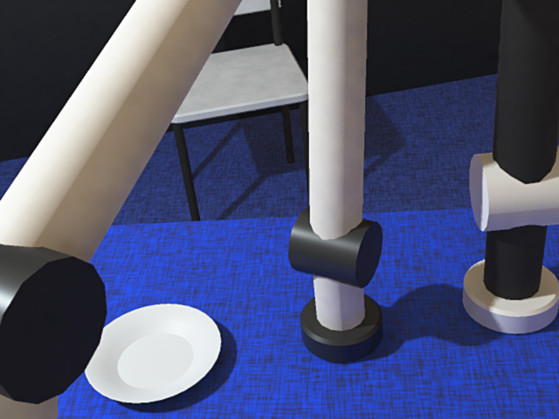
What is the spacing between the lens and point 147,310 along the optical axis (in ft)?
3.19

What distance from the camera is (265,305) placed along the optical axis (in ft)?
3.23

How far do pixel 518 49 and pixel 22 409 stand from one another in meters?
0.56

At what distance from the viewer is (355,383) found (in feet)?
2.82

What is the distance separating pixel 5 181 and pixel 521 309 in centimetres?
241.4

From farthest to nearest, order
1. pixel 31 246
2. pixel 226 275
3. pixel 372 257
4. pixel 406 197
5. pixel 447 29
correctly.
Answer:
pixel 447 29 → pixel 406 197 → pixel 226 275 → pixel 372 257 → pixel 31 246

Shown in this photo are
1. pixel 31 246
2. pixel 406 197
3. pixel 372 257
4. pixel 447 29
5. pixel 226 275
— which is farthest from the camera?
pixel 447 29

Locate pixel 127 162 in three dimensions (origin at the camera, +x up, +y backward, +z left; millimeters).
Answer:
(26, -425, 86)

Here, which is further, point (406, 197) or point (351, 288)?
point (406, 197)

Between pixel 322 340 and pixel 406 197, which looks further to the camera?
pixel 406 197

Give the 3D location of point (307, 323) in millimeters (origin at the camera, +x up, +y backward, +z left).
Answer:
(-136, -900, -33)

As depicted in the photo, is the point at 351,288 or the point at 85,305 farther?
the point at 351,288

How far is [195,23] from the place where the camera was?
1.529 feet

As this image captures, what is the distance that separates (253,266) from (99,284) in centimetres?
66.3

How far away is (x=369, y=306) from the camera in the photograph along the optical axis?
91.3 centimetres

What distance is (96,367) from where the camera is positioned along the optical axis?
2.957 ft

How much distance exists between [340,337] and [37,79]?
2.31m

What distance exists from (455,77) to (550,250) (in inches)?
90.58

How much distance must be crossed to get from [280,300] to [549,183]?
0.37 m

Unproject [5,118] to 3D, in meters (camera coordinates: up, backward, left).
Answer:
(0.354, -2.924, 1.061)

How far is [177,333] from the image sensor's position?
951 mm

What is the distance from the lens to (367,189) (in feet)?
8.49

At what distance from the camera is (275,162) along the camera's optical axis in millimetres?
2799
